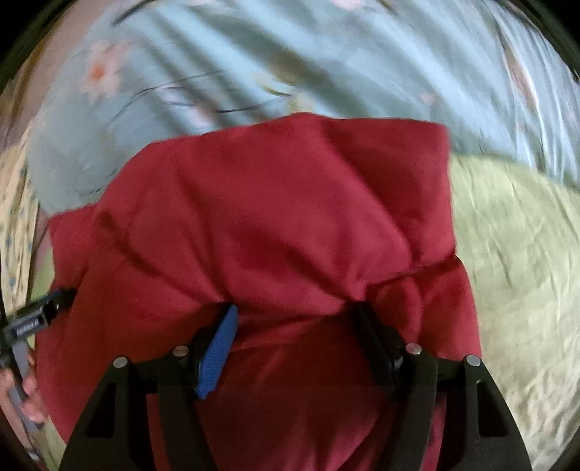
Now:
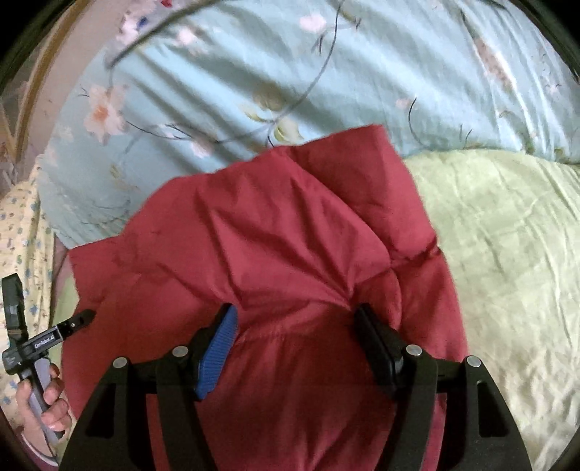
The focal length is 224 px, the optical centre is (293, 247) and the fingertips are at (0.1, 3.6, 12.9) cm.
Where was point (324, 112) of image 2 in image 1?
[344, 94]
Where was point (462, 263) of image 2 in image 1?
[474, 274]
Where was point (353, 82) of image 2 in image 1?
[380, 68]
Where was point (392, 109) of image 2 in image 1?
[416, 102]
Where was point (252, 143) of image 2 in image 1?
[259, 116]
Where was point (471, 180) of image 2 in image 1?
[486, 189]
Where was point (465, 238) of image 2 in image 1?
[478, 248]
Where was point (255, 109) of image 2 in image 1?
[268, 79]
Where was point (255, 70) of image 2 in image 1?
[275, 36]
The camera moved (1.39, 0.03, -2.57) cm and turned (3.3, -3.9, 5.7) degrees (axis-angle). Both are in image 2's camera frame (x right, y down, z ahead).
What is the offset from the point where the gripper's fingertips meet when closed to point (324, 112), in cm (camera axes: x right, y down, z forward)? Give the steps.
In image 1: (344, 94)
Lens distortion: too large to triangulate
Estimated depth ≈ 20.6 cm
Right of the camera ≈ 3.3 cm
Down from the camera ≈ -14.4 cm
Offset = (right, down, depth) - fingertips = (3.3, -14.4, 20.6) - (0.1, 3.6, 12.9) = (3.2, -18.0, 7.7) cm
Would closing now pinch that exact spot? no
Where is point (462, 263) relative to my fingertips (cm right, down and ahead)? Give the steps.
In image 1: (474, 274)
Lens distortion: too large to triangulate
Estimated depth ≈ 15.3 cm
Right of the camera ≈ 14.7 cm
Down from the camera ≈ 1.4 cm
Offset = (right, down, depth) - fingertips = (14.7, 1.4, 15.3) - (0.1, 3.6, 12.9) = (14.6, -2.2, 2.4) cm
Would closing now pinch that exact spot? no
